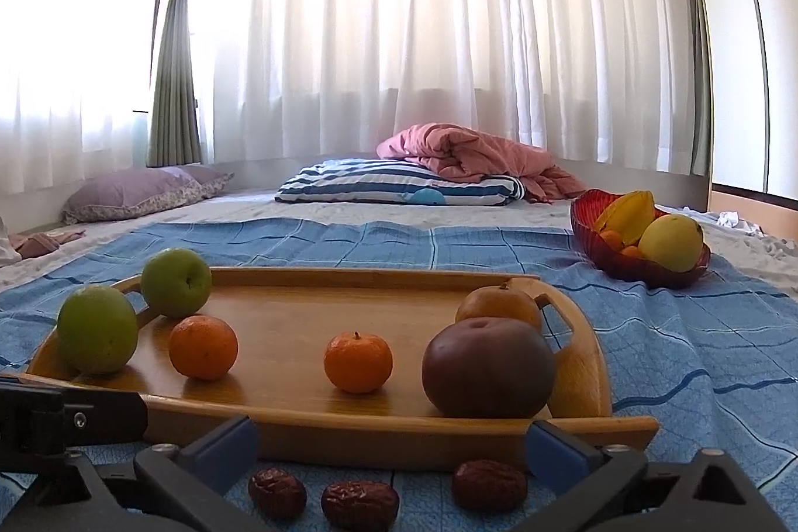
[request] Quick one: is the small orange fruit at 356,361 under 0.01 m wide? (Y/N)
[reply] N
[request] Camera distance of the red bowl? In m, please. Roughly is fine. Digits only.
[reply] 0.58
